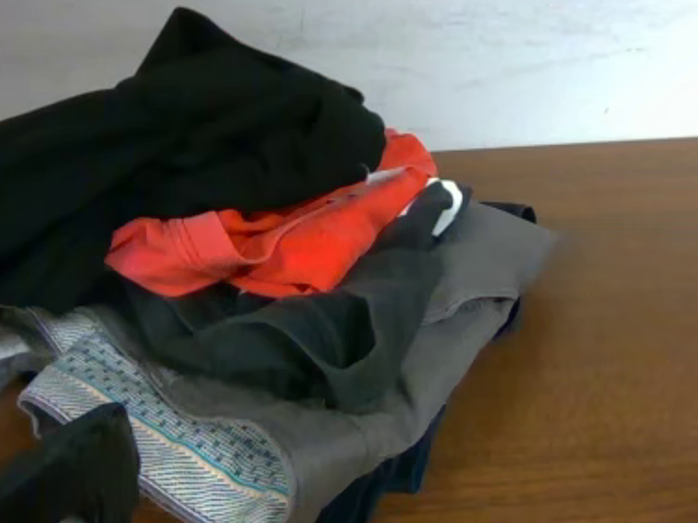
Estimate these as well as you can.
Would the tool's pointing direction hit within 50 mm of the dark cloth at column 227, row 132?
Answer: no
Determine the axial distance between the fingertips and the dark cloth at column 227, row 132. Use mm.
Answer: 194
